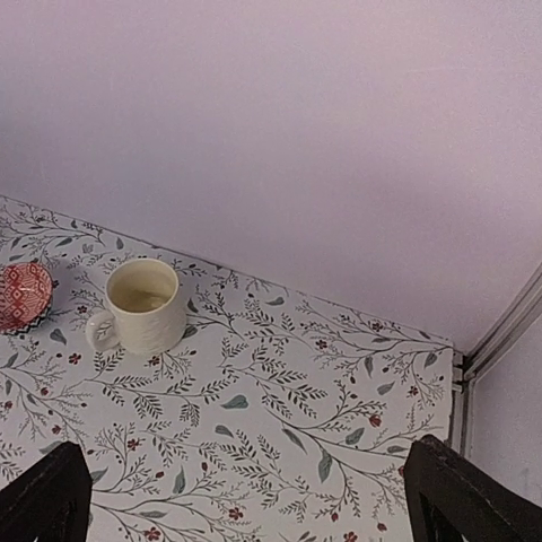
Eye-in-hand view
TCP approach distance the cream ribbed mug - 29.6cm
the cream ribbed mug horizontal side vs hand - left
